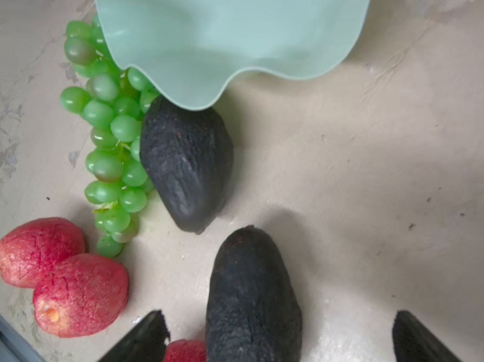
### Pick the item nearer the photo's right edge: the red apple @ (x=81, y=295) or the dark avocado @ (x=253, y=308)?
the dark avocado

### In Hebrew reading order, which of the dark avocado or the red apple would be read first?
the dark avocado

